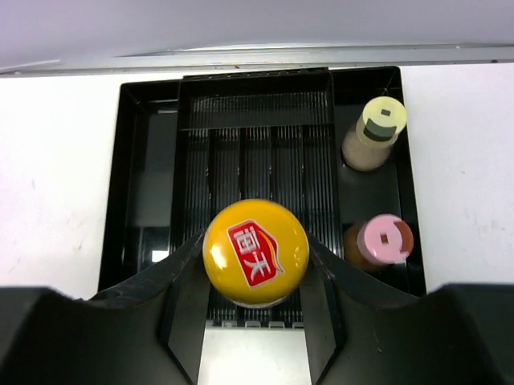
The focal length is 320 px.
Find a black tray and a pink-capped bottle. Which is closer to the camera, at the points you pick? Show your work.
Black tray: pixel (204, 143), depth ≈ 45.6 cm
Pink-capped bottle: pixel (377, 244), depth ≈ 31.0 cm
Compare the depths: 31.0 < 45.6
Closer to the camera: pink-capped bottle
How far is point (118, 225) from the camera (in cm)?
43.1
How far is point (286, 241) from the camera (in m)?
0.098
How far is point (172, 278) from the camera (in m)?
0.086
